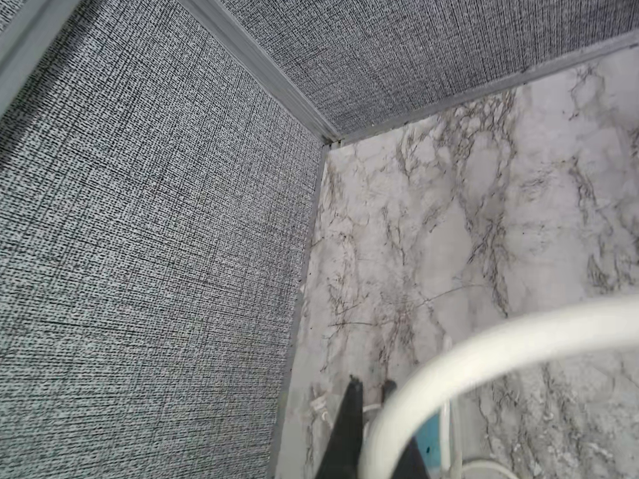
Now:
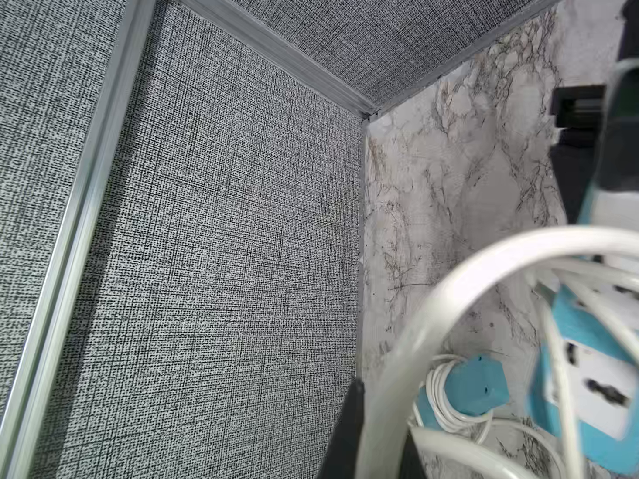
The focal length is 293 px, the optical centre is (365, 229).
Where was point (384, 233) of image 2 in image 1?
[332, 264]
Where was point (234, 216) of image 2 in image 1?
[161, 217]
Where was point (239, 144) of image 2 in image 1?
[183, 137]
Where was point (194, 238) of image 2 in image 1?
[100, 235]
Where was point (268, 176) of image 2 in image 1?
[211, 179]
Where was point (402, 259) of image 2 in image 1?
[348, 295]
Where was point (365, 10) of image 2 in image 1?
[347, 41]
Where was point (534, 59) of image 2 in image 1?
[494, 129]
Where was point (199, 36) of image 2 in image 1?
[158, 9]
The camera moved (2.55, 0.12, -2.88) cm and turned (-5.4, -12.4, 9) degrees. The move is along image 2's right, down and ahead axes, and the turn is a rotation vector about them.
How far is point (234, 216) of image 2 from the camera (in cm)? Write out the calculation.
Same point in image 1: (161, 217)
Lens distortion: small
With the camera's turn undone = (161, 217) rotated by (5.4, 12.4, -9) degrees = (242, 216)
Parallax in x = 242 - 234 = 8 px, too small to triangulate
Estimated depth ≈ 51.7 cm
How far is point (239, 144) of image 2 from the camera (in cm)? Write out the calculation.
Same point in image 1: (183, 137)
Lens distortion: small
With the camera's turn undone = (183, 137) rotated by (5.4, 12.4, -9) degrees = (245, 140)
Parallax in x = 245 - 239 = 6 px, too small to triangulate
Estimated depth ≈ 54.0 cm
